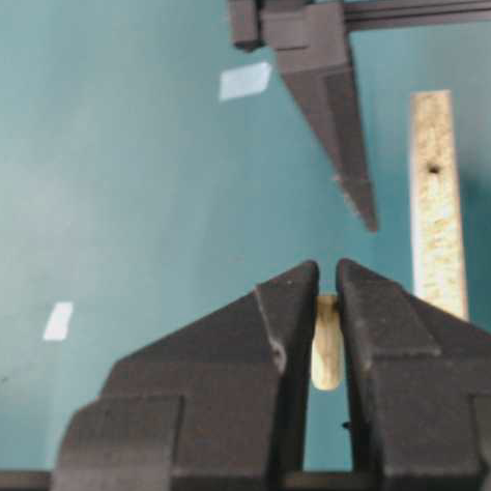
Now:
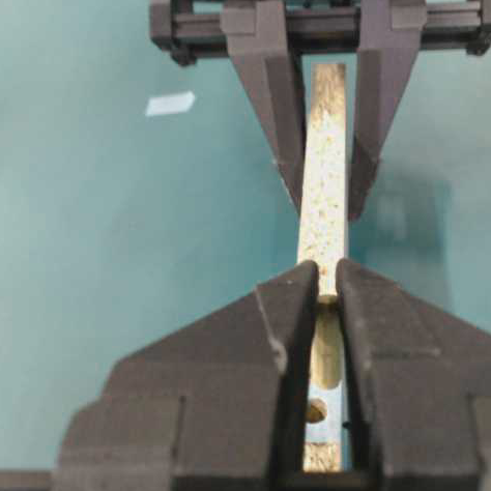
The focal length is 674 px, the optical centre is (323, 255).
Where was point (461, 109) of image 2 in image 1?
out of view
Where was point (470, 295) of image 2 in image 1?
out of view
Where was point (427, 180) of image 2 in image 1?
out of view
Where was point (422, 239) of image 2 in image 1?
out of view
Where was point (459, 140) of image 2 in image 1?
out of view
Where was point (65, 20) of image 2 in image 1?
out of view
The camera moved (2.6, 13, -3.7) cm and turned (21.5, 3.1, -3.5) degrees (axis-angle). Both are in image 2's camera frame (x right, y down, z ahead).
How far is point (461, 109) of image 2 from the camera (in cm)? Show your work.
In image 1: out of view, so can't triangulate
Depth: about 39.7 cm
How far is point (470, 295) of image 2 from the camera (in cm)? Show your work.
In image 1: out of view, so can't triangulate
Depth: about 28.8 cm
